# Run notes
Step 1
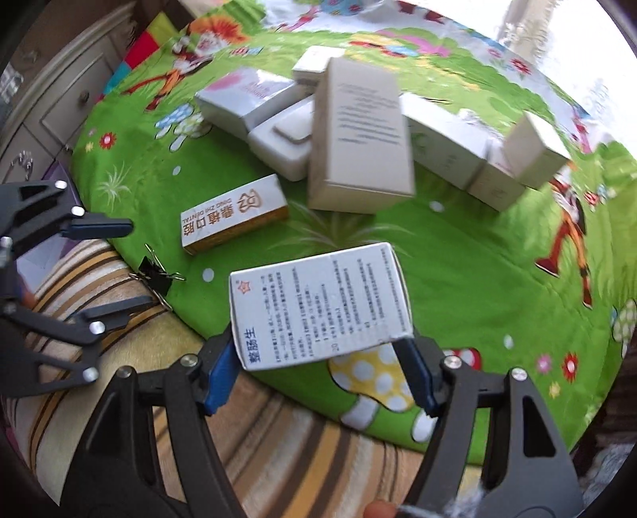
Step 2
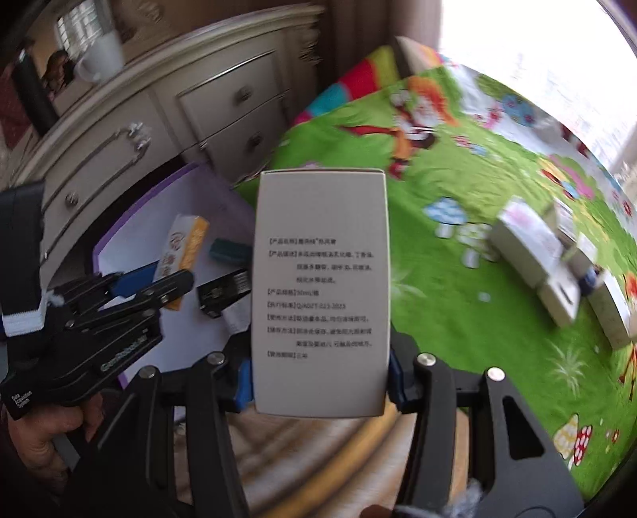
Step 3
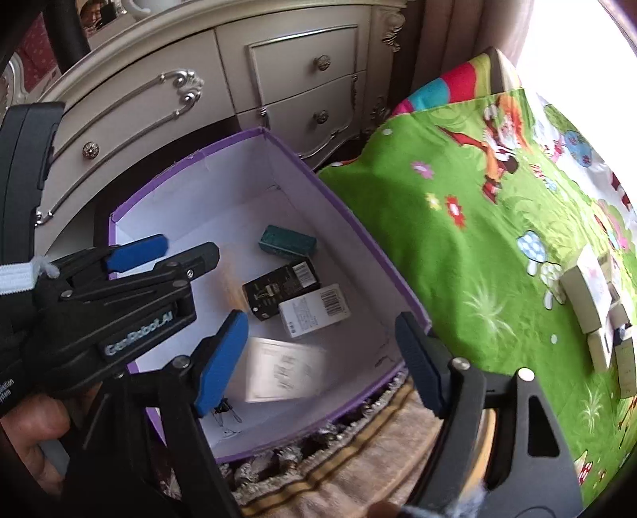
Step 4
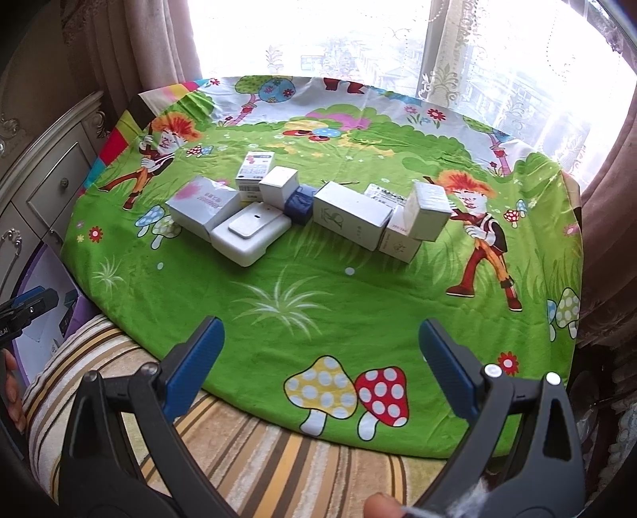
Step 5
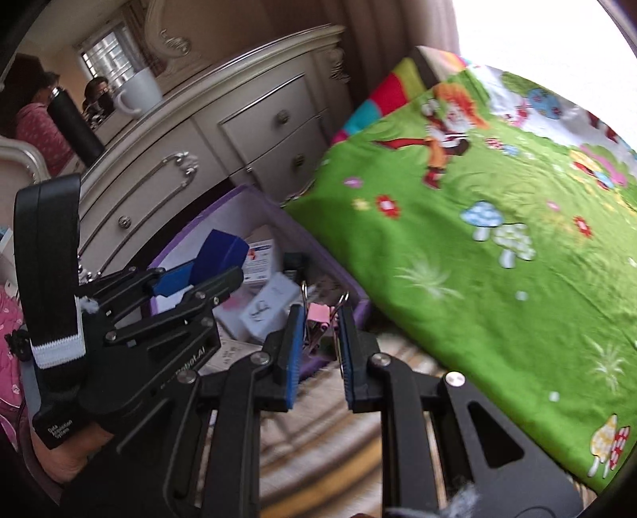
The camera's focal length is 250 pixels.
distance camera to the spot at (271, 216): 0.409 meters
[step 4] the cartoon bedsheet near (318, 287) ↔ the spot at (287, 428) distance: 0.144 meters
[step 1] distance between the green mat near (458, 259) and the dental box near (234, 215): 0.161 meters
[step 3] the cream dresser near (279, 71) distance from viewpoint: 0.289 meters
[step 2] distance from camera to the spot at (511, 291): 0.198 meters
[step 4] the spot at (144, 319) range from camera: 0.215 meters
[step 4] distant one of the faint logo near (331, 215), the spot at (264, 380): The faint logo near (331, 215)
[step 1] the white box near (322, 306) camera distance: 0.087 meters
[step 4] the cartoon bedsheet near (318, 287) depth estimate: 0.248 meters
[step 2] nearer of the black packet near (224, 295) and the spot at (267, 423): The spot at (267, 423)
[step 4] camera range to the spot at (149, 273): 0.250 meters
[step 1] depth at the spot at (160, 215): 0.178 meters
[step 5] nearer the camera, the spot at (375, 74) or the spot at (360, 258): The spot at (360, 258)
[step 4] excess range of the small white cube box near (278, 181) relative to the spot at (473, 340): 0.065 meters
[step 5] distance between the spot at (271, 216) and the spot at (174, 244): 0.183 meters
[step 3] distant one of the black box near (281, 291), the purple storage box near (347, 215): The black box
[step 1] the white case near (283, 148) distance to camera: 0.169 meters
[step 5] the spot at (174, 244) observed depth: 0.372 meters
